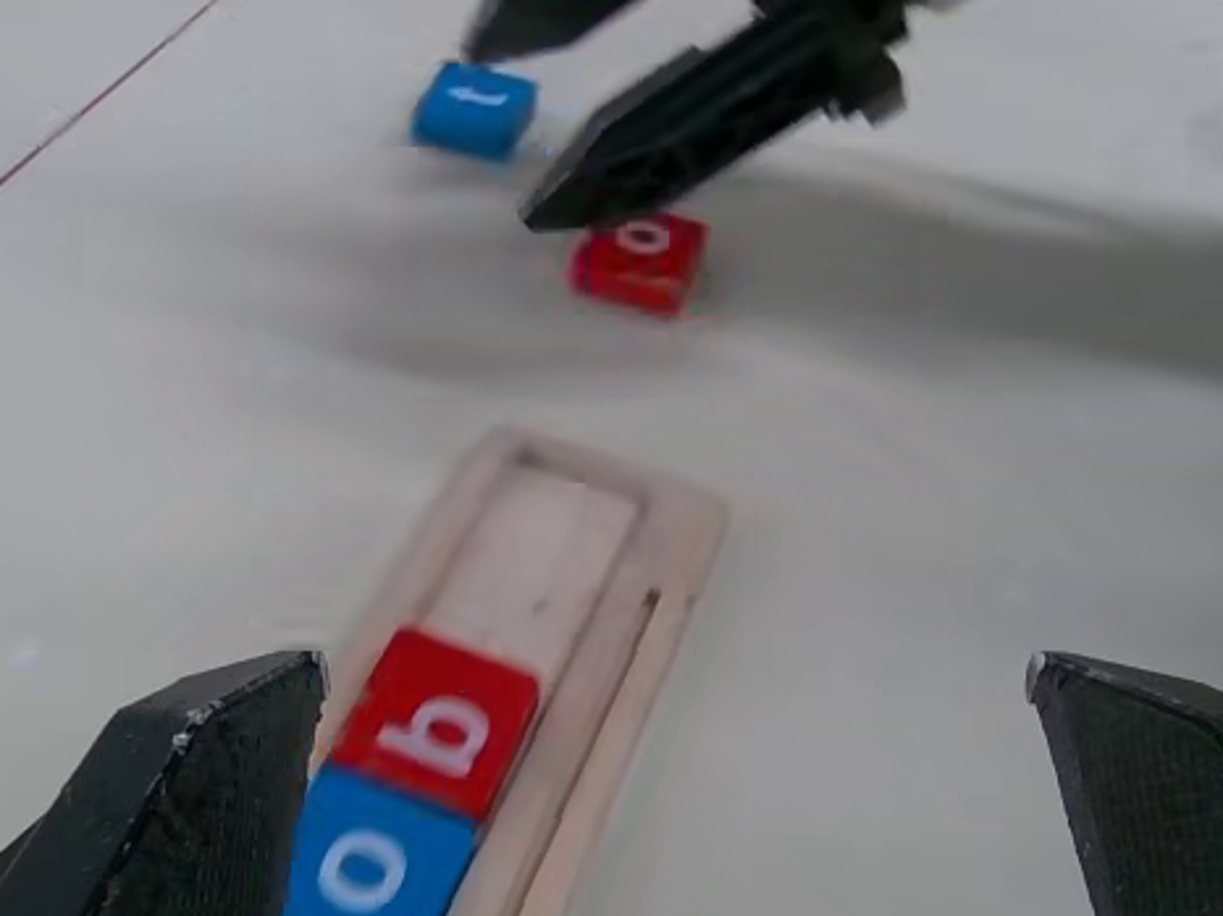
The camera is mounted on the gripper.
**Question:** Tell me how wide the blue block at [473, 108] is. Measure in mm. Return JSON.
**Answer:** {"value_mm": 31}

**Question:** How far away does the blue block at [473, 108] sit from the point where this was shot? Measure in mm. Return JSON.
**Answer:** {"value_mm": 289}

